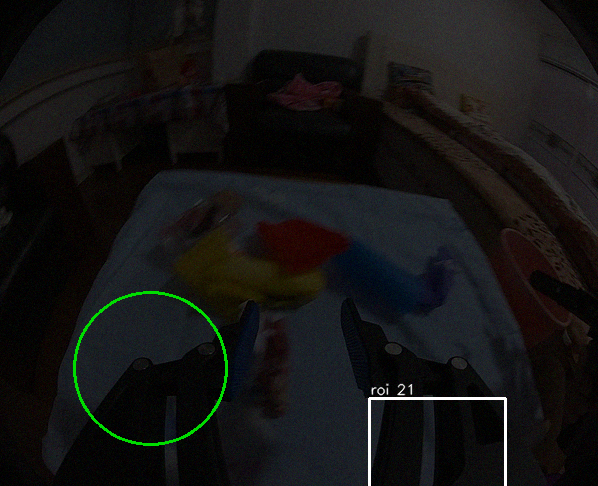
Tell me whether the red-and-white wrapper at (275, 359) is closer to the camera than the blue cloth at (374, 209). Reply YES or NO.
YES
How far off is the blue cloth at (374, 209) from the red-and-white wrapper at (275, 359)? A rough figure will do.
25 centimeters
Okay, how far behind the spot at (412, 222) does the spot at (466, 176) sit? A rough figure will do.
26 centimeters
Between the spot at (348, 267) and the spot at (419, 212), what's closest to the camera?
The spot at (348, 267)
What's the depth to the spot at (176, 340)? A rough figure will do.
16 centimeters
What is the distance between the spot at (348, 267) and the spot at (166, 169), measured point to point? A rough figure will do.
156 centimeters
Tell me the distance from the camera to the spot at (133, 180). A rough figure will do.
122 centimeters
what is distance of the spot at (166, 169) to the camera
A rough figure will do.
132 centimeters
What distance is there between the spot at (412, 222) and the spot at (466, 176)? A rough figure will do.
49 centimeters
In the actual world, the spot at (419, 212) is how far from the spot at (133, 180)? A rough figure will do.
165 centimeters
